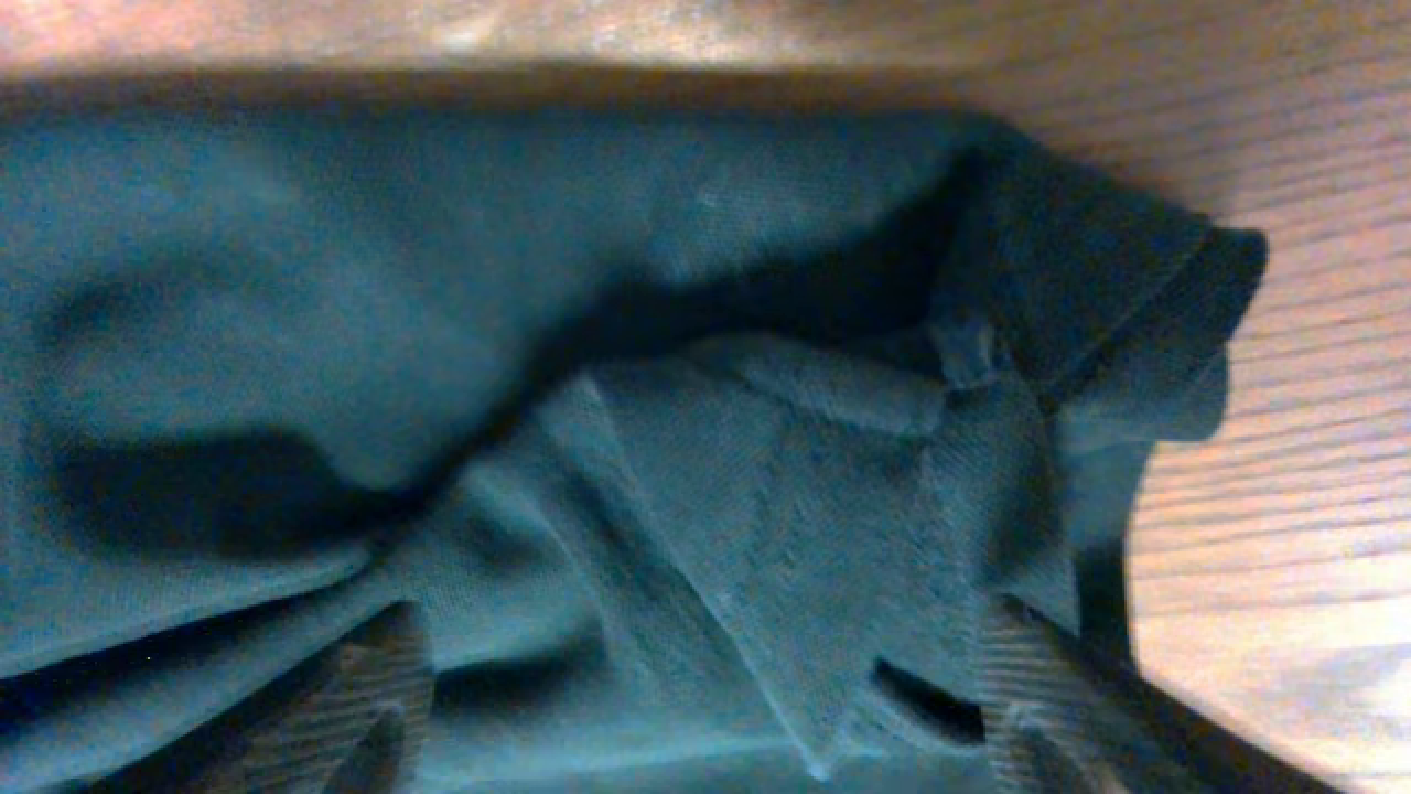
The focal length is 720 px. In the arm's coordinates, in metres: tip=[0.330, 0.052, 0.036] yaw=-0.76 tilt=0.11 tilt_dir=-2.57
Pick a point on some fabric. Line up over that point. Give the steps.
Fabric: at (688, 393)
Where the gripper would land: (705, 482)
Error right in the picture ≈ -0.003 m
Error up in the picture ≈ 0.015 m
Picture right, in the arm's axes = (cos(yaw), sin(yaw)) = (cos(-0.76), sin(-0.76)) = (0.725, -0.689)
Picture up, in the arm's axes = (-sin(yaw), cos(yaw)) = (0.689, 0.725)
Move = error right × picture right + error up × picture up = -0.003 × (0.725, -0.689) + 0.015 × (0.689, 0.725) = (0.008, 0.013) m
Target = tip + move = (0.330, 0.052) + (0.008, 0.013) = (0.338, 0.065) m
Length of the move = √(0.008² + 0.013²) = 0.015 m
Lined up already (within 0.02 m)? 0.015 < 0.02, so yes
